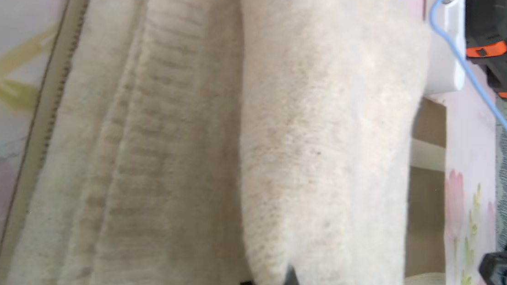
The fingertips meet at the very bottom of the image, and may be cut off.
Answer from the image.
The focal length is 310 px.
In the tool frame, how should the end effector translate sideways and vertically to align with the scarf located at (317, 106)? 1.3 centimetres right; 4.3 centimetres up
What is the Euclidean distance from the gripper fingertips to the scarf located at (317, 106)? Roughly 5.3 centimetres
